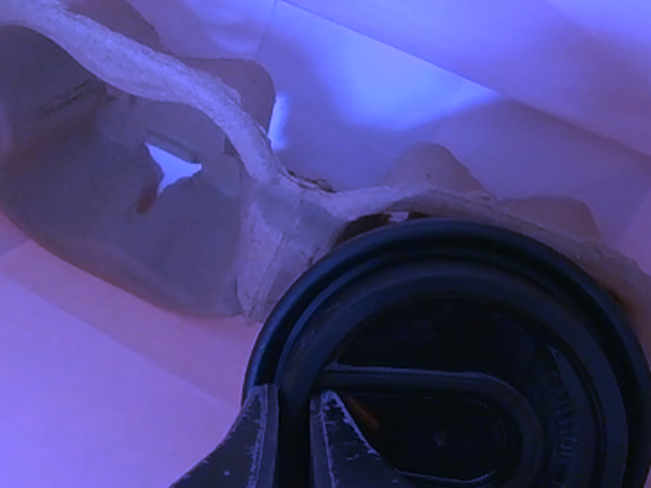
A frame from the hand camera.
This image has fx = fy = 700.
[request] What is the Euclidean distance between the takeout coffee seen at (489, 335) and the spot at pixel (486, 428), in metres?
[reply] 0.02
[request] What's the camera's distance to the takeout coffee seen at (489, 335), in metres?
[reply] 0.15
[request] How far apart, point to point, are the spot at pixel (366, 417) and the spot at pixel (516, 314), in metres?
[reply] 0.04
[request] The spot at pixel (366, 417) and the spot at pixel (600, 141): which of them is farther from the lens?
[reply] spot at pixel (600, 141)
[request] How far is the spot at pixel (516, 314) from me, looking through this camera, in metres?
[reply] 0.14
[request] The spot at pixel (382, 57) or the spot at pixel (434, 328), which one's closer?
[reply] spot at pixel (434, 328)
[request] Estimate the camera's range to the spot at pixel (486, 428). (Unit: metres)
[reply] 0.15
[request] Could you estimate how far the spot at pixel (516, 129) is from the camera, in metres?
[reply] 0.24
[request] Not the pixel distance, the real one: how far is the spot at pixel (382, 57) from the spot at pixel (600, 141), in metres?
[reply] 0.08
